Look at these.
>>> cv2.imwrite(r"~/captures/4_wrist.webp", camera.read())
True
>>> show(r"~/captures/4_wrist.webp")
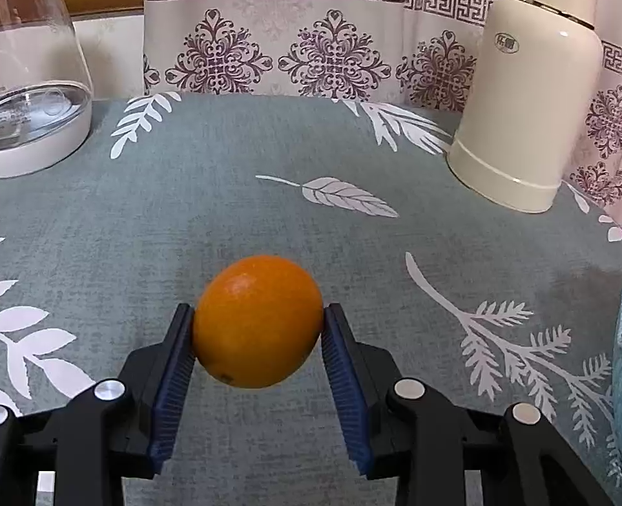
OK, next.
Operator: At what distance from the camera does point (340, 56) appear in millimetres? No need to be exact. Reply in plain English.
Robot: Along the camera's viewing axis, point (340, 56) is 474 millimetres out.
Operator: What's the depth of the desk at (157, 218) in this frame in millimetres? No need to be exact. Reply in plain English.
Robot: The camera sees the desk at (157, 218) at a depth of 254 millimetres.
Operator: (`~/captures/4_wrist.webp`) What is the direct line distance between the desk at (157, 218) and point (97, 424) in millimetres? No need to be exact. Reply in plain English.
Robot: The vector from the desk at (157, 218) to point (97, 424) has a length of 207 millimetres.
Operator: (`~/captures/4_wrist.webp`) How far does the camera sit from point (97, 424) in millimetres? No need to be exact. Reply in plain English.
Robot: Point (97, 424) is at a depth of 66 millimetres.
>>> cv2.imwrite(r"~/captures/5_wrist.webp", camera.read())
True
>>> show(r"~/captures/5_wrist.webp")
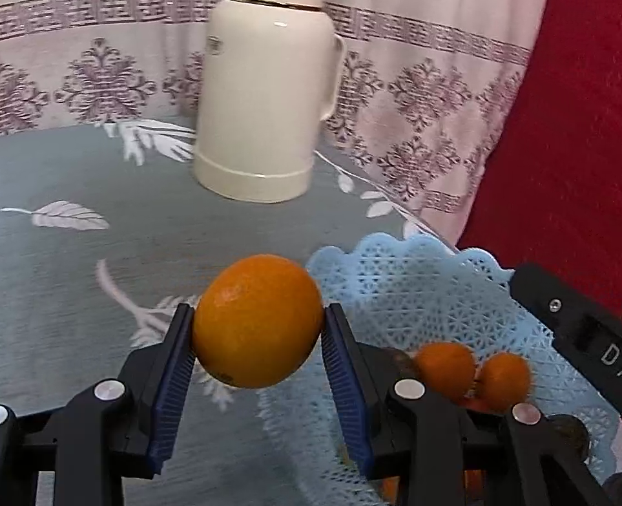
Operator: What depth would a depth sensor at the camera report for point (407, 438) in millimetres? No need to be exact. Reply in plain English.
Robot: The estimated depth of point (407, 438) from the camera is 74 millimetres.
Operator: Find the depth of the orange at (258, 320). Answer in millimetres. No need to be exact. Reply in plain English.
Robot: The orange at (258, 320) appears at a camera distance of 106 millimetres.
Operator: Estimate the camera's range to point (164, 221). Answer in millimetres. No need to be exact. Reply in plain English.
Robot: In camera coordinates, point (164, 221) has a depth of 317 millimetres.
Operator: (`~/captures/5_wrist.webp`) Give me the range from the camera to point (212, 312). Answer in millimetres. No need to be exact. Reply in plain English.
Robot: Point (212, 312) appears at a camera distance of 108 millimetres.
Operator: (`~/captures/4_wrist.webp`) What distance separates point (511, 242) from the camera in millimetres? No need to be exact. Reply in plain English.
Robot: The distance from the camera to point (511, 242) is 291 millimetres.
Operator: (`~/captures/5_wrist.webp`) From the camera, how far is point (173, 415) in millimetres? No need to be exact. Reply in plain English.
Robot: Point (173, 415) has a depth from the camera of 83 millimetres.
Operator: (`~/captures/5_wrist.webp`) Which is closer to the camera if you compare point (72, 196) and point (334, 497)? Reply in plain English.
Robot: Between point (72, 196) and point (334, 497), the lens is nearest to point (334, 497).
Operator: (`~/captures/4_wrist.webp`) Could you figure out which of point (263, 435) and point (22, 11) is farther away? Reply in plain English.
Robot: Between point (263, 435) and point (22, 11), the object deeper in the scene is point (22, 11).
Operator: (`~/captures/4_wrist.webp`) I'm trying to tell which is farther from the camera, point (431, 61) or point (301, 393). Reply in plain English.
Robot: Ranking point (431, 61) and point (301, 393) by depth, the farther comes out as point (431, 61).
